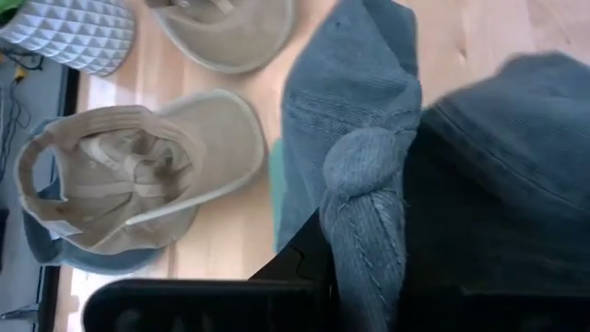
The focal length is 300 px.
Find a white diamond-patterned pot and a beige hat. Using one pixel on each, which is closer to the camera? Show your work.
White diamond-patterned pot: pixel (78, 31), depth ~ 40.3 cm
Beige hat: pixel (148, 162), depth ~ 35.2 cm
Comparison: 35.2 < 40.3
Answer: beige hat
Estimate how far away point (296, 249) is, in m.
0.07
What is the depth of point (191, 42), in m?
0.34
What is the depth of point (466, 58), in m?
0.26
